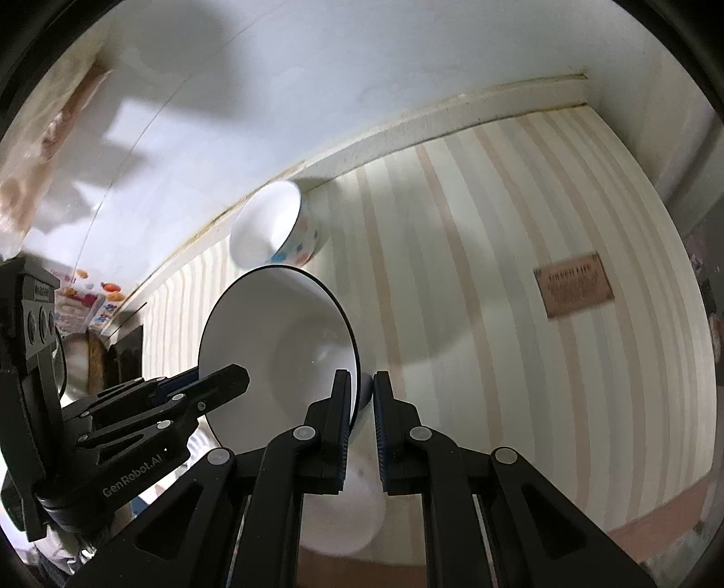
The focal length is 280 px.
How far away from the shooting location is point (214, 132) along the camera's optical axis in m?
0.250

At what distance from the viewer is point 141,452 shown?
7.2 cm

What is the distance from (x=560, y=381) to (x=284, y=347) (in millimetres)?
224

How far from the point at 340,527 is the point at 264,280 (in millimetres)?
273

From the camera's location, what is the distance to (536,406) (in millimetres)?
191

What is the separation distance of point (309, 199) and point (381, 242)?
0.452 feet

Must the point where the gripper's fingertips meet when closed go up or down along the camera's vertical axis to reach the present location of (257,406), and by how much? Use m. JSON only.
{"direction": "down", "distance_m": 0.029}

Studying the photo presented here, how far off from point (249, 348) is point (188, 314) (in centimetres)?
37.3

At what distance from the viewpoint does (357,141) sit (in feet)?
0.982

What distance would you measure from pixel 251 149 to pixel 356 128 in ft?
0.441

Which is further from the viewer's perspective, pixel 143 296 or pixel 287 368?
pixel 143 296

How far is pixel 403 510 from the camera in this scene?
0.714 feet

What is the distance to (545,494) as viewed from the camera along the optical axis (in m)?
0.046

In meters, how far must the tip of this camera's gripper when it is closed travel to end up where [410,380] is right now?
0.131

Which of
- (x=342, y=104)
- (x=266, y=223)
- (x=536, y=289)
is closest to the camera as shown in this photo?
(x=536, y=289)

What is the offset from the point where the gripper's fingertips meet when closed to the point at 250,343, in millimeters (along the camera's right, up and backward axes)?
(-71, 13, -38)

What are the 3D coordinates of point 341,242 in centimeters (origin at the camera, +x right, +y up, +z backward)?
(-2.2, 7.6, -31.8)

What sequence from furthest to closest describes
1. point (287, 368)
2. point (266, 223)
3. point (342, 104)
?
point (266, 223) > point (342, 104) > point (287, 368)

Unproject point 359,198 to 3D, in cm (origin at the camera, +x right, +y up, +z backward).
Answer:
(0.0, 13.2, -32.2)

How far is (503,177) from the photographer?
0.246 meters

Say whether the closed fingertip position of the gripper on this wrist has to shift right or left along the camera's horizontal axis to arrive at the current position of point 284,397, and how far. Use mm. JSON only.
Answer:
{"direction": "left", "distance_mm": 52}

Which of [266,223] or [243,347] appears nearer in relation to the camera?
[243,347]

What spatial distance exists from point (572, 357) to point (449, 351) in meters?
0.115

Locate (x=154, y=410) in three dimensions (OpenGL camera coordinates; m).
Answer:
(-0.105, -0.053, -0.106)

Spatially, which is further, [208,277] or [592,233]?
[208,277]

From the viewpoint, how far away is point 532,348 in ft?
0.670

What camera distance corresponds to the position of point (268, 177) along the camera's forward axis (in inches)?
13.62
